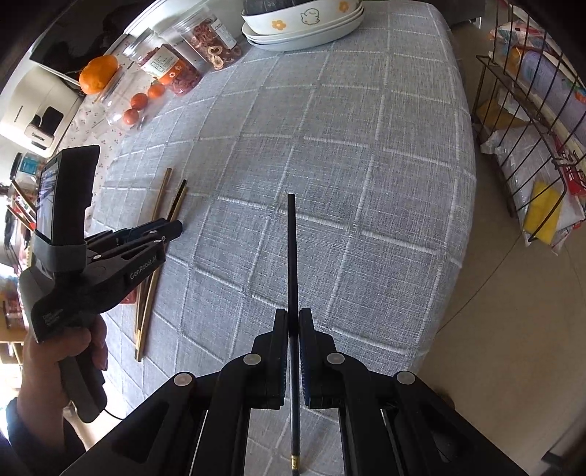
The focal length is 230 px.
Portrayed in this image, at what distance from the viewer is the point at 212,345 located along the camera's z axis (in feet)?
0.63

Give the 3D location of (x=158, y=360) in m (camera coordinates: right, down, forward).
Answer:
(-0.169, 0.128, 0.221)

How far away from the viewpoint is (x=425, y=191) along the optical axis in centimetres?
14.1

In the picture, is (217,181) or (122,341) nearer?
(217,181)

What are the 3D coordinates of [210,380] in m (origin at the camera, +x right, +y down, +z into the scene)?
(-0.031, 0.045, 0.070)

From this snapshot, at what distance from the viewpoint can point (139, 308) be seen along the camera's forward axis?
0.24 meters

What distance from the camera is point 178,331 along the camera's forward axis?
209 mm

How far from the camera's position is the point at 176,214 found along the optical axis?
8.92 inches

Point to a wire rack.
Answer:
[531,128]

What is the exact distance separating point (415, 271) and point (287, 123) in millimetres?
172

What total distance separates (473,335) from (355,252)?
1.219 feet

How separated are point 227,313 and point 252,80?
273 mm

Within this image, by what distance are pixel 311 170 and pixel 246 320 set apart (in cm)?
13.6

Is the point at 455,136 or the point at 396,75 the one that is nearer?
the point at 455,136

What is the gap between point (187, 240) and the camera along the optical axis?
0.21 metres

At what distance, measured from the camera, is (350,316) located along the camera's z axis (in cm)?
15.2

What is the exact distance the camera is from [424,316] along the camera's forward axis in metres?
0.13

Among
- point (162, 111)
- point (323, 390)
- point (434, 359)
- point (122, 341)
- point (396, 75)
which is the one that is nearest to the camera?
point (323, 390)

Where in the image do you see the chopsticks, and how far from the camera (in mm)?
[158,204], 238 mm
